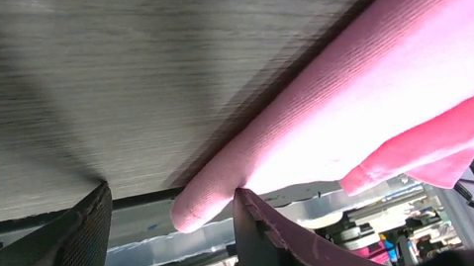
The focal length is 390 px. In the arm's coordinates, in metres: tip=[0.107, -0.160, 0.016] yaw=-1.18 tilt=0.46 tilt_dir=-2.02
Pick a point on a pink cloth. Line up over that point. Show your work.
Pink cloth: pixel (431, 36)
Where the gripper would land: (167, 168)
Gap right in the image ≈ 0.061 m
Gap up in the image ≈ 0.074 m
Image right, in the arm's axes = (cos(yaw), sin(yaw)) = (cos(-1.18), sin(-1.18)) = (0.381, -0.925)
Image up, in the arm's axes = (-sin(yaw), cos(yaw)) = (0.925, 0.381)
Move = gap right * image right + gap up * image up = 0.061 * (0.381, -0.925) + 0.074 * (0.925, 0.381) = (0.092, -0.028) m
Goal = tip + move = (0.107, -0.160) + (0.092, -0.028) = (0.199, -0.188) m
Distance to move = sqrt(0.092^2 + (-0.028)^2) = 0.096 m
Already lined up (within 0.02 m)? 0.096 >= 0.02, so no
